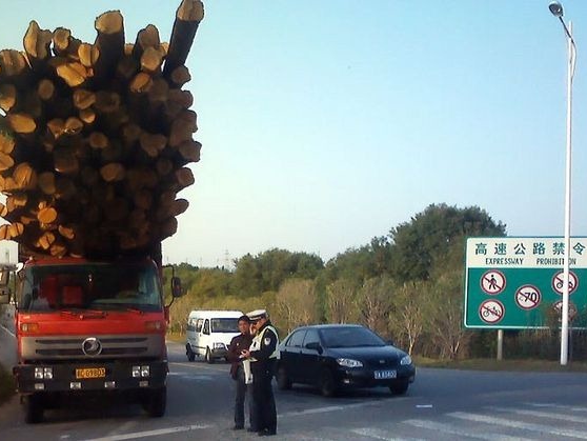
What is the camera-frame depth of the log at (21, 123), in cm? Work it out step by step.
Opposite edges: (9, 124), (36, 124)
Real size across the line of sight ≈ 36.2 cm
Size in pixels = 36 − 9 = 27 px
Focal length ≈ 970 px
Distance = focal length × real size / size in pixels = 970 × 36.2 / 27 = 1300.5 cm
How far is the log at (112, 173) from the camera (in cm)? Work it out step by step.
Opposite edges: (100, 172), (125, 172)
Real size across the line of sight ≈ 35.5 cm
Size in pixels = 125 − 100 = 25 px
Distance = focal length × real size / size in pixels = 970 × 35.5 / 25 = 1377.4 cm
